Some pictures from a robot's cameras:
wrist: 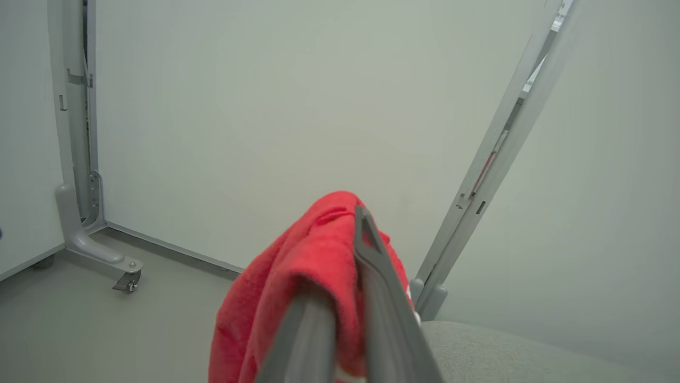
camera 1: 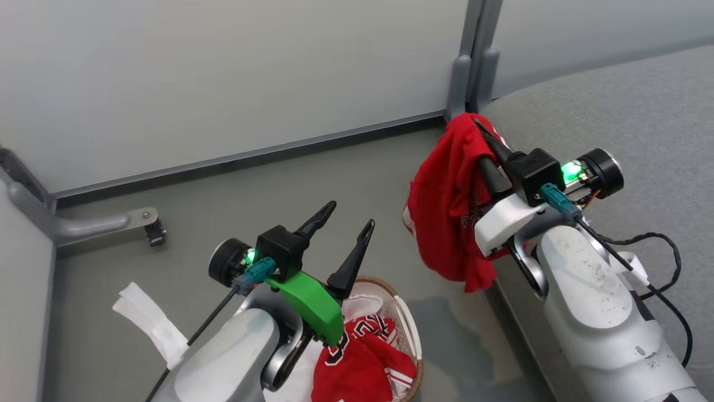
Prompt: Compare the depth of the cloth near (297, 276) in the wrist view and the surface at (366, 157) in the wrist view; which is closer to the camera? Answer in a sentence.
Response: The cloth near (297, 276) in the wrist view is nearer the lens.

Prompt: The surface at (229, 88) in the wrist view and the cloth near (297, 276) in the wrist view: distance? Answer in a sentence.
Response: I get 64.3 cm.

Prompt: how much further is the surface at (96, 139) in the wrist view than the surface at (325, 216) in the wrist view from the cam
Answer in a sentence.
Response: Depth difference is 59.4 cm.

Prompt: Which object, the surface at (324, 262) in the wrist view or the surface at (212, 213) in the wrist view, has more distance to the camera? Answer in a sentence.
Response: That would be the surface at (212, 213) in the wrist view.

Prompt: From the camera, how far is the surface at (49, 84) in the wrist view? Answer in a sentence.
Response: It's roughly 51.5 cm from the lens.

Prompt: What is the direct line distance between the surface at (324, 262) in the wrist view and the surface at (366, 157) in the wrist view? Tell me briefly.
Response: About 56.2 cm, straight-line.

